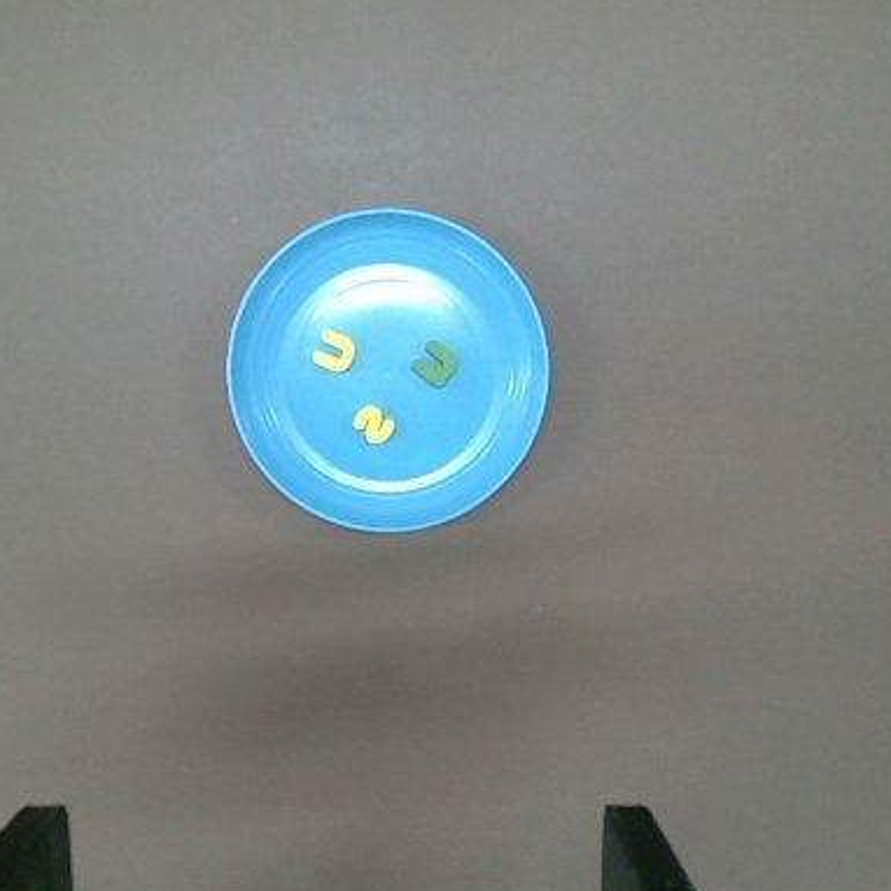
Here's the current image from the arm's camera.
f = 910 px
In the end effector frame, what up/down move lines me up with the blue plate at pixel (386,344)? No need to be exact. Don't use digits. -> eleven centimetres up
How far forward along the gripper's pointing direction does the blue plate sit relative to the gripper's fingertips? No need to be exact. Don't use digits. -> forty-two centimetres
